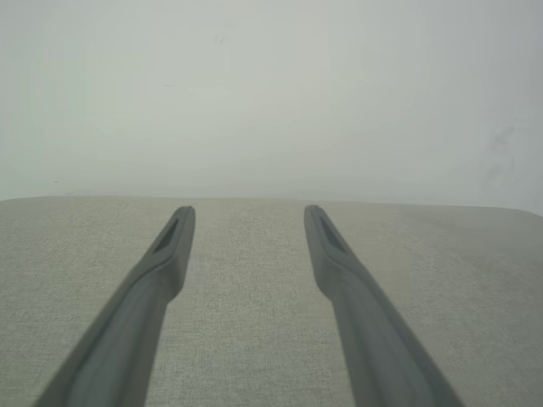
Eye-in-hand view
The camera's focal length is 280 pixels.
So how far away from us is pixel (x=292, y=303) in this picture?
about 27.5cm
need distance pixel (x=31, y=71) to pixel (x=225, y=385)
about 65.8cm
Which is farther from the spot the photo was taken from, pixel (x=120, y=171) or pixel (x=351, y=217)?
pixel (x=120, y=171)
Is pixel (x=225, y=385) farther from the camera than pixel (x=31, y=71)?
no
How far does pixel (x=246, y=37) lie from the point of view of this shot?
about 52.8cm
Compute the depth of pixel (x=20, y=359) in camera coordinates.
about 19.7cm
